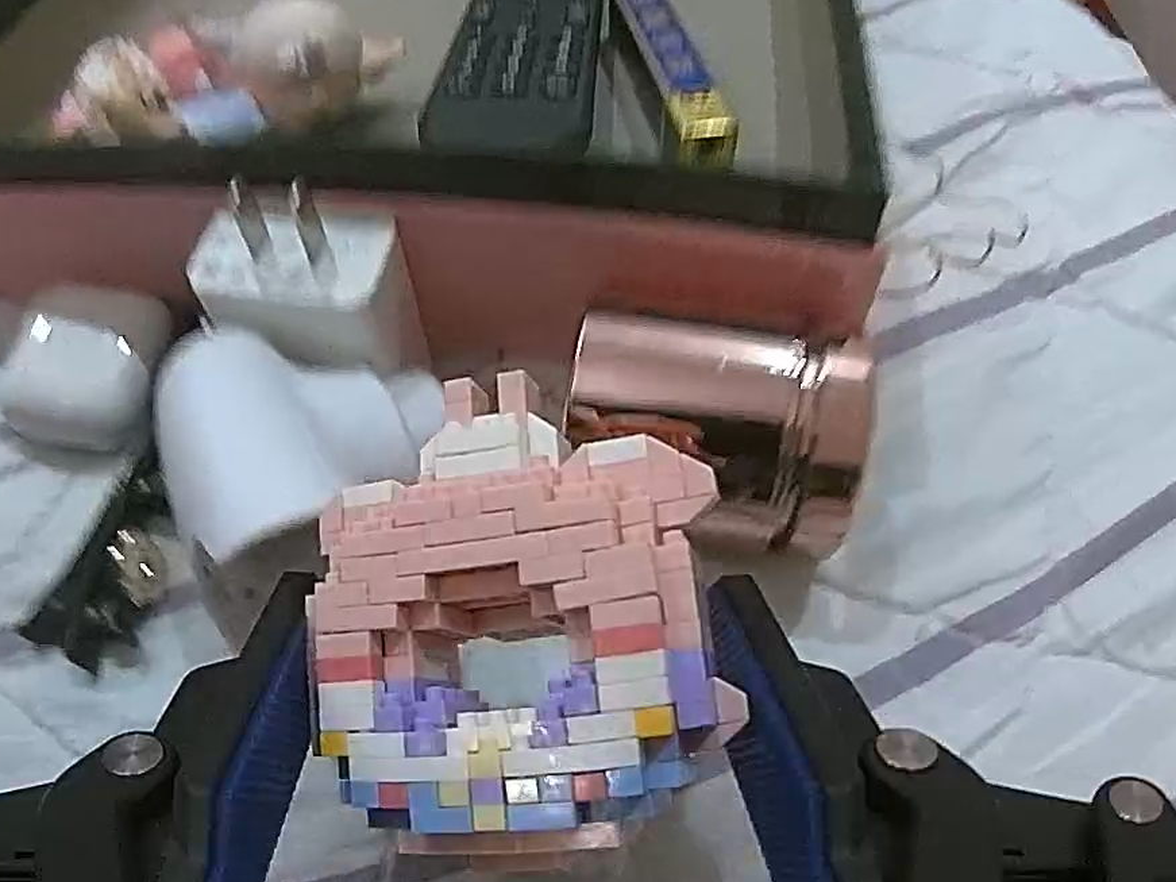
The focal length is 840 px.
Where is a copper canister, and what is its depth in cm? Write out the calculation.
Location: (779, 413)
Opposite edges: (567, 416), (866, 455)
Apparent span = sqrt((866 - 567)^2 + (455 - 416)^2) = 302 px
True span ≈ 5.1 cm
Distance = focal length * true span / apparent span = 840 * 5.1 / 302 = 14.2 cm
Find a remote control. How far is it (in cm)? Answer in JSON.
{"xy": [516, 84], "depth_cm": 21.2}
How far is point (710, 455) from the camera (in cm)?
13.5
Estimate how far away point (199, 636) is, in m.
0.157
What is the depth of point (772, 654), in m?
0.092
